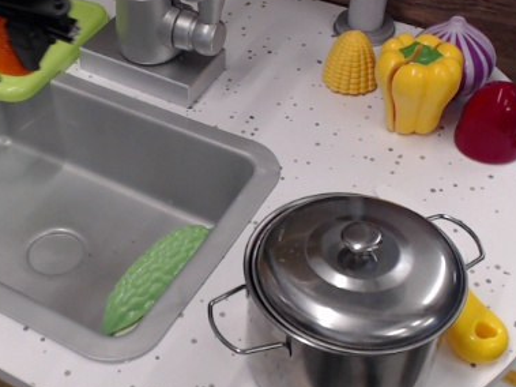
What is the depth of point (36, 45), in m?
0.448
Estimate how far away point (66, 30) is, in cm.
43.7
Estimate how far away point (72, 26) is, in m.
0.438
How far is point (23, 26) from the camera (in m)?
0.436
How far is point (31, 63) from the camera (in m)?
0.471
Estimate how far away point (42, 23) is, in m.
0.440
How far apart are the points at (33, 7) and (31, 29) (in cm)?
1.6
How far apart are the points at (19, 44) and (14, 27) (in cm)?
1.6
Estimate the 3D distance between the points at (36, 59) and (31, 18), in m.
0.032
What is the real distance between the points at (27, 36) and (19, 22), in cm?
0.8
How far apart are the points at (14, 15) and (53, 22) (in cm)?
2.4
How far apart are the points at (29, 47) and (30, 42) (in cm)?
0.6
